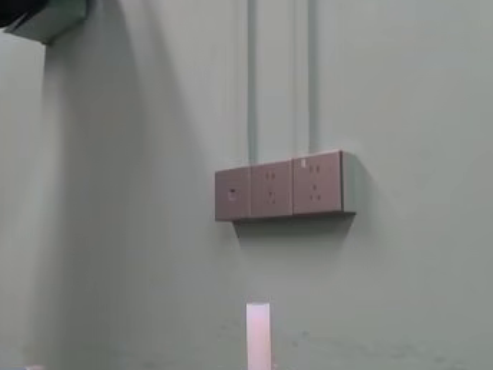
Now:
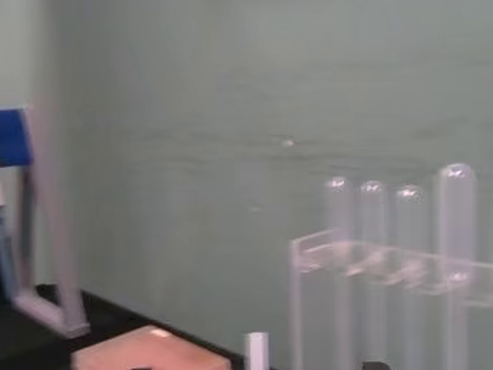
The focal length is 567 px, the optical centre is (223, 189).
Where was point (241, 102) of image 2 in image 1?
[235, 354]
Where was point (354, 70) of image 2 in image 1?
[343, 351]
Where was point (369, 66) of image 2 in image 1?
[356, 350]
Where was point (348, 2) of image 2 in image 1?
[339, 287]
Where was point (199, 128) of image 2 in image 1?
out of view
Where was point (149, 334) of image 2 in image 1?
out of view
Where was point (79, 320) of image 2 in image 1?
out of view
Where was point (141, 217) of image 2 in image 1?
out of view
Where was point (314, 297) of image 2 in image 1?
out of view
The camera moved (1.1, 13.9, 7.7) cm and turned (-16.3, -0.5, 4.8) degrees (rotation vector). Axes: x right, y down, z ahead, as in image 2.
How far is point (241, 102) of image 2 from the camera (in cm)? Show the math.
Match in image 1: (235, 354)
Lens distortion: small
Without the rotation = (235, 354) rotated by (16.3, 0.5, -4.8) degrees = (246, 187)
Parallax in y = 187 − 102 = 85 px
Pixels from centre = 187 − 189 = -2 px
Depth = (focal length × move down − pixels from centre × move ahead) / parallax = (567 × 13.9 − (-2) × 7.7) / 85 = (7881.3 − (-15.4)) / 85 = 7896.7 / 85 = 92.9 cm
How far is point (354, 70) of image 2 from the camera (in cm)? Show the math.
Match in image 1: (343, 351)
Lens distortion: small
Without the rotation = (343, 351) rotated by (16.3, 0.5, -4.8) degrees = (350, 175)
Parallax in y = 175 − 70 = 105 px
Pixels from centre = 175 − 189 = -14 px
Depth = (focal length × move down − pixels from centre × move ahead) / parallax = (567 × 13.9 − (-14) × 7.7) / 105 = (7881.3 − (-107.8)) / 105 = 7989.1 / 105 = 76.1 cm
